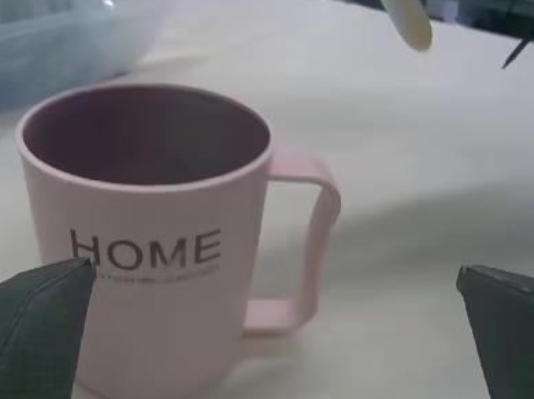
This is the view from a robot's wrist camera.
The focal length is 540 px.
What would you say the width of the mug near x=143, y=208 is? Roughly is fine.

~99 mm.

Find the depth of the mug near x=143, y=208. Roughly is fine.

~139 mm.

